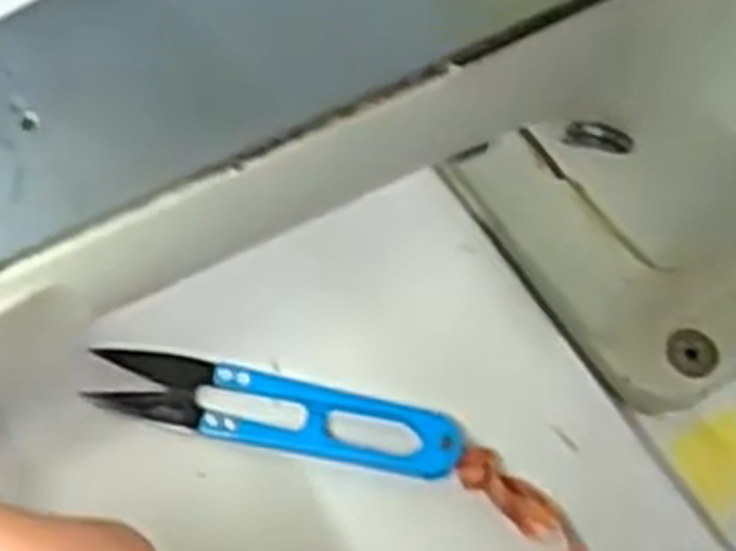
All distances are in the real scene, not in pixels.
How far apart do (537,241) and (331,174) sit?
0.152 meters

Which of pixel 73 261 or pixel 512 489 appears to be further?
pixel 512 489

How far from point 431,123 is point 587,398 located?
0.131 metres

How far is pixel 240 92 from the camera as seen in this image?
245 mm

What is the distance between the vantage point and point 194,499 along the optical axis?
34.4 centimetres

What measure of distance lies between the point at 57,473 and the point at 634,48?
0.183m

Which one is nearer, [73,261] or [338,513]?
[73,261]

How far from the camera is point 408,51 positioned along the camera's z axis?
254 millimetres

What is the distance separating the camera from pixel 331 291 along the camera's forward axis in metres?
0.375

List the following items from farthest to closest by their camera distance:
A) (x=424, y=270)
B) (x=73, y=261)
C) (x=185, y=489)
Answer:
(x=424, y=270) → (x=185, y=489) → (x=73, y=261)

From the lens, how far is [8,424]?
0.350 meters

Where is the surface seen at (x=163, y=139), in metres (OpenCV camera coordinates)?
(-0.038, -0.025, 0.240)

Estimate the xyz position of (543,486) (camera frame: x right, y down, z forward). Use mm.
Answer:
(47, 57, 358)

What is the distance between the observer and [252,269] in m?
0.374

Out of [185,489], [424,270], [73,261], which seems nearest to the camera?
[73,261]

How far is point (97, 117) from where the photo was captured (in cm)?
23.9

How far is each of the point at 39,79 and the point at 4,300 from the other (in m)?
0.043

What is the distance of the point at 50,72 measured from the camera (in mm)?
240

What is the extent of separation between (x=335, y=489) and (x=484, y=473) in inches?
1.57

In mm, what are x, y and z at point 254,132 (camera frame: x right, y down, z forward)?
(-21, -27, 245)

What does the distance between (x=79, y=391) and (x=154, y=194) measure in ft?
0.442

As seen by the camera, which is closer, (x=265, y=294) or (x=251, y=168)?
(x=251, y=168)

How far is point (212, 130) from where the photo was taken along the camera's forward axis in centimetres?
24.3
